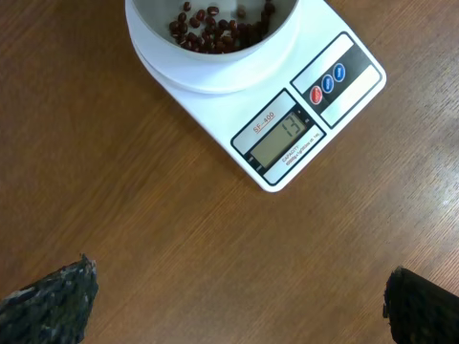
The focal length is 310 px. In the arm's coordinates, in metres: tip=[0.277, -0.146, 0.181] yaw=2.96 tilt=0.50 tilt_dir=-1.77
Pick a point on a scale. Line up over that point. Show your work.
Scale: pixel (274, 100)
Going straight down, the gripper lands at: (242, 217)
Offset right in the image ≈ 0.027 m
Offset up in the image ≈ 0.104 m
Image right, in the arm's axes = (cos(yaw), sin(yaw)) = (cos(2.96), sin(2.96)) = (-0.984, 0.181)
Image up, in the arm's axes = (-sin(yaw), cos(yaw)) = (-0.181, -0.984)
Move = offset right × image right + offset up × image up = 0.027 × (-0.984, 0.181) + 0.104 × (-0.181, -0.984) = (-0.045, -0.097) m
Target = tip + move = (0.277, -0.146) + (-0.045, -0.097) = (0.232, -0.243) m
Distance to move = √((-0.045)² + (-0.097)²) = 0.107 m
Lined up before the move (within 0.02 m)? 0.107 ≥ 0.02, so no
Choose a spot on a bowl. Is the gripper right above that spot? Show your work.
Bowl: pixel (160, 17)
Going straight down, the gripper lands at: (242, 217)
Offset right in the image ≈ -0.066 m
Offset up in the image ≈ 0.159 m
Image right, in the arm's axes = (cos(yaw), sin(yaw)) = (cos(2.96), sin(2.96)) = (-0.984, 0.181)
Image up, in the arm's axes = (-sin(yaw), cos(yaw)) = (-0.181, -0.984)
Move = offset right × image right + offset up × image up = -0.066 × (-0.984, 0.181) + 0.159 × (-0.181, -0.984) = (0.036, -0.168) m
Target = tip + move = (0.277, -0.146) + (0.036, -0.168) = (0.313, -0.314) m
Distance to move = √(0.036² + (-0.168)²) = 0.172 m
Lined up (within 0.02 m)? 0.172 ≥ 0.02, so no
